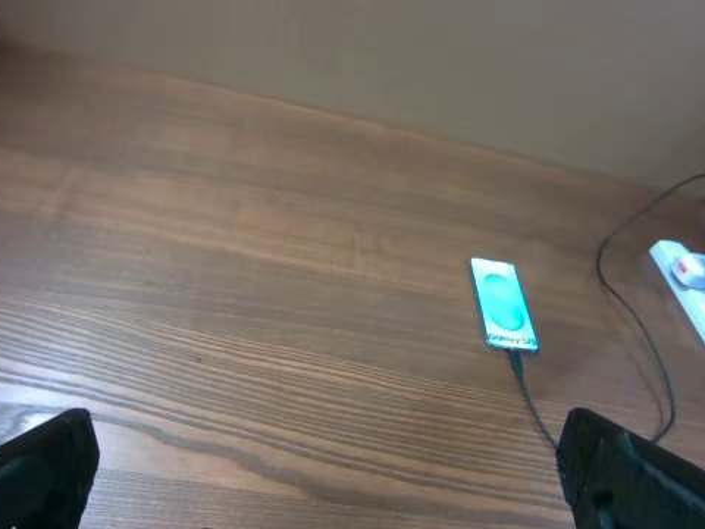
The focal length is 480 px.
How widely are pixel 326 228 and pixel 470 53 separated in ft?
1.27

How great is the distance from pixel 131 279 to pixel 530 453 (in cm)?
47.6

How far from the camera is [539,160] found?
3.017 ft

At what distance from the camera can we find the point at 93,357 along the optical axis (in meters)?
0.46

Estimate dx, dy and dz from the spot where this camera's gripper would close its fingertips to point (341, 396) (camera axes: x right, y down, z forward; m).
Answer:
(-0.007, 0.104, 0.404)

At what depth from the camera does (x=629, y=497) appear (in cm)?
7.7

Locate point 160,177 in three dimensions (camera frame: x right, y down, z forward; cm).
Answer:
(-26.7, -12.2, 65.0)

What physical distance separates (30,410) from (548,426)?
20.69 inches

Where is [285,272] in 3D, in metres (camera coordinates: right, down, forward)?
(-0.083, 0.010, 0.589)

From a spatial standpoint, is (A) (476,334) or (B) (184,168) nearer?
(A) (476,334)

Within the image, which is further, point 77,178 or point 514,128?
point 514,128

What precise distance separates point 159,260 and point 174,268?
0.066ft

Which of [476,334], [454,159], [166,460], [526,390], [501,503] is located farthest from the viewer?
[454,159]

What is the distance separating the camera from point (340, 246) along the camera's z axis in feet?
2.11

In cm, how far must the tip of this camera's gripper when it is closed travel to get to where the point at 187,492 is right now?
37.6

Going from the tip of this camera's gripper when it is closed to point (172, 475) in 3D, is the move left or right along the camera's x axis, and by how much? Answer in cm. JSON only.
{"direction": "left", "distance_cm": 15.3}

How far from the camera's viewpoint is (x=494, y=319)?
0.62 m

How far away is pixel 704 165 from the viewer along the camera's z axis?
36.39 inches

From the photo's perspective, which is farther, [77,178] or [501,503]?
[77,178]

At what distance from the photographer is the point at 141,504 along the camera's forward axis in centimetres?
38.9

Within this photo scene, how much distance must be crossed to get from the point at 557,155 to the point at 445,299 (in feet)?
1.53

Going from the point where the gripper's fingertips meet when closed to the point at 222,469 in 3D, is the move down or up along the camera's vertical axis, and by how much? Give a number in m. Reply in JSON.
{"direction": "down", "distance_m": 0.151}

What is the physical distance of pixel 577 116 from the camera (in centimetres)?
85.6

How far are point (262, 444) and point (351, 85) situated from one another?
0.62m

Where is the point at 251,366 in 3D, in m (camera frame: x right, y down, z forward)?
(-0.106, 0.107, 0.495)

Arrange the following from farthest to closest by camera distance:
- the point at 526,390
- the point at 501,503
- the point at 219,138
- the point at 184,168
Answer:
the point at 219,138
the point at 184,168
the point at 526,390
the point at 501,503

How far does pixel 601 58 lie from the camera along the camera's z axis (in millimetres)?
777
